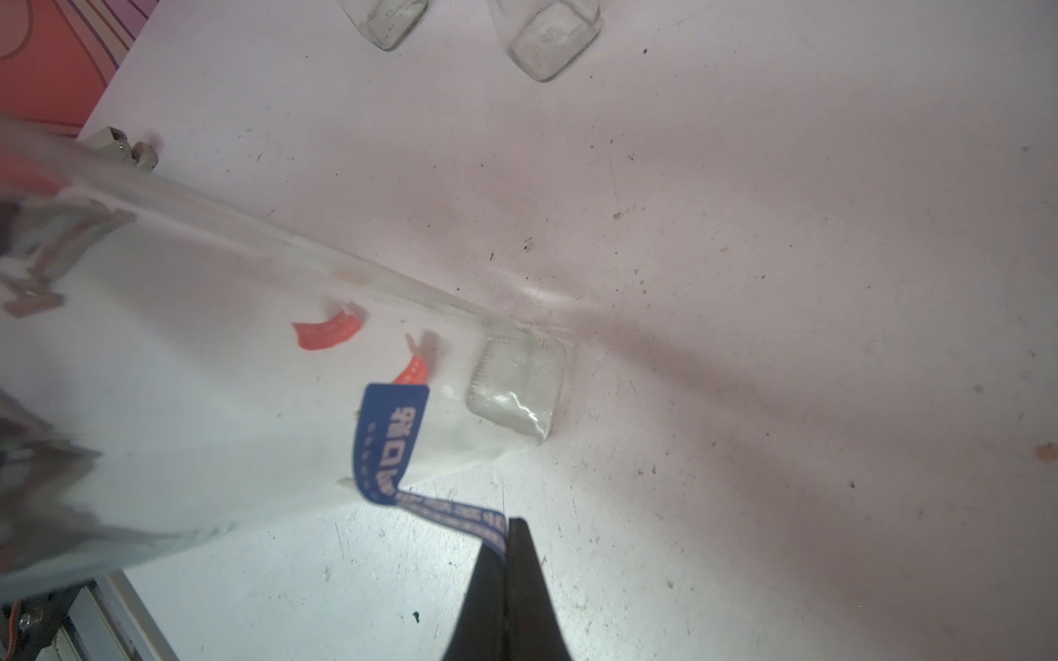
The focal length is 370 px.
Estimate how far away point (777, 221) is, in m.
0.188
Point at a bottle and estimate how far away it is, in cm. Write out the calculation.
Location: (549, 31)
Edge pixels: (501, 40), (592, 40)
Size in pixels = 592 − 501 = 91 px
Actual size ≈ 6.6 cm
Depth = focal length × actual size / size in pixels = 370 × 6.6 / 91 = 26.8 cm
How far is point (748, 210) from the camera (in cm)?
19.4
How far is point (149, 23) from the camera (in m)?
0.442
